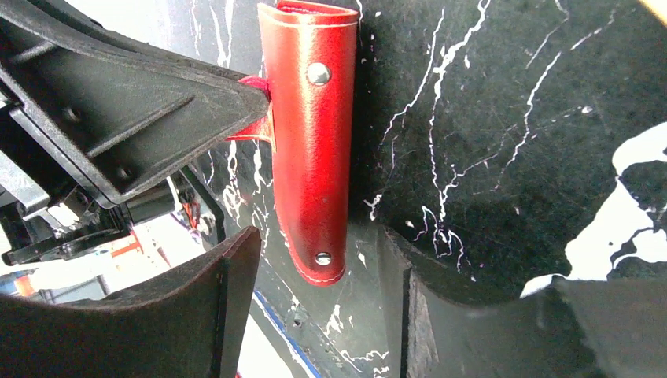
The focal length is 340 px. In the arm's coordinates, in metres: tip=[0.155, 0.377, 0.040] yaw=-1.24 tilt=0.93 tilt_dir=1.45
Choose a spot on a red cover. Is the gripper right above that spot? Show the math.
Red cover: at (309, 29)
Where the gripper would land: (316, 232)
Gap right in the picture ≈ 0.010 m (measured in the arm's xy plane; from this camera angle, the point appears left of the landing spot)
Gap up in the picture ≈ 0.081 m
Picture right, in the arm's axes = (cos(yaw), sin(yaw)) = (cos(-1.24), sin(-1.24)) = (0.325, -0.946)
Picture up, in the arm's axes = (-sin(yaw), cos(yaw)) = (0.946, 0.325)
Move = gap right × picture right + gap up × picture up = 0.010 × (0.325, -0.946) + 0.081 × (0.946, 0.325) = (0.080, 0.017) m
Goal = tip + move = (0.155, 0.377) + (0.080, 0.017) = (0.235, 0.394) m
Distance to move = √(0.080² + 0.017²) = 0.082 m
Lined up (within 0.02 m)? 0.082 ≥ 0.02, so no
